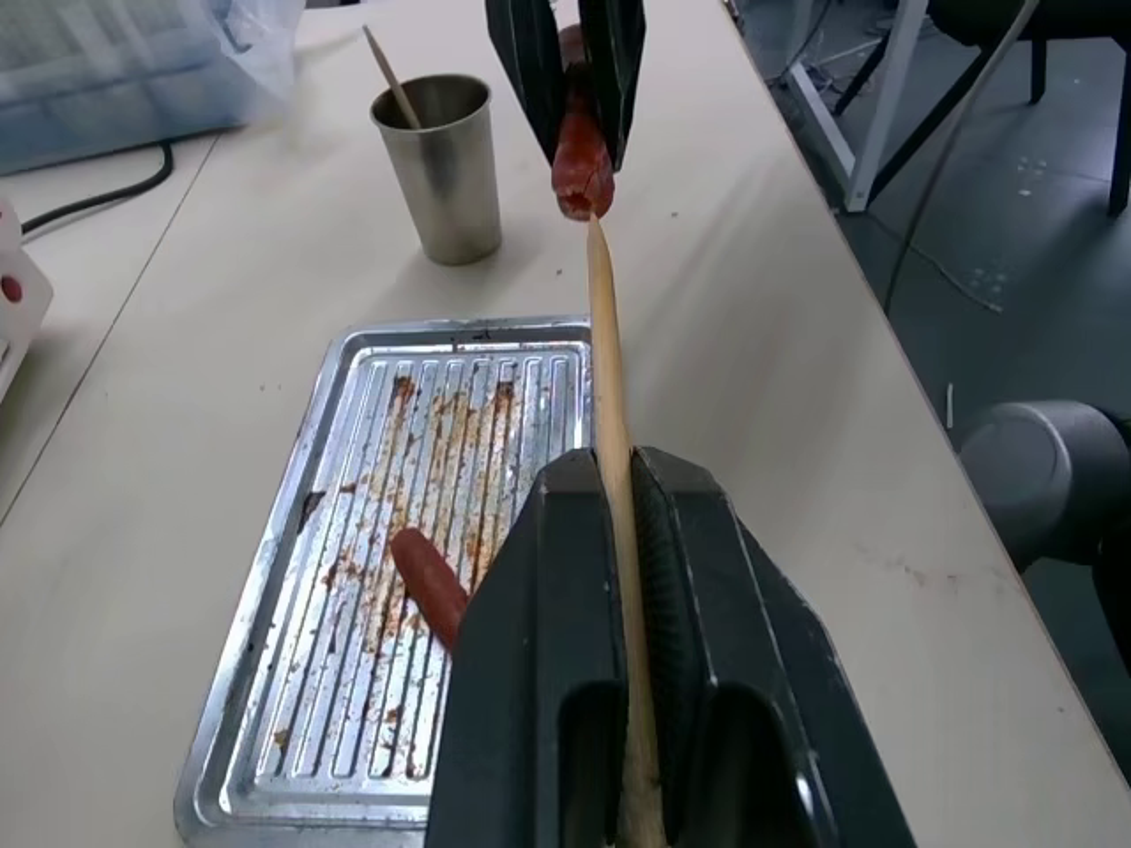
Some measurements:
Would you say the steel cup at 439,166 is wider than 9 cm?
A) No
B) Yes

A

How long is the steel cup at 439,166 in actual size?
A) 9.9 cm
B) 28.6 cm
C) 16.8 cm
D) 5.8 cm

A

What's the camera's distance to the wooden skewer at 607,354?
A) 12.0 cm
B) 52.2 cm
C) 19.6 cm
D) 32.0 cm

A

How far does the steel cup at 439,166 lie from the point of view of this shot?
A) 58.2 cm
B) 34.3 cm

B

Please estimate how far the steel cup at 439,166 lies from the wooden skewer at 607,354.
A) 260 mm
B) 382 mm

A

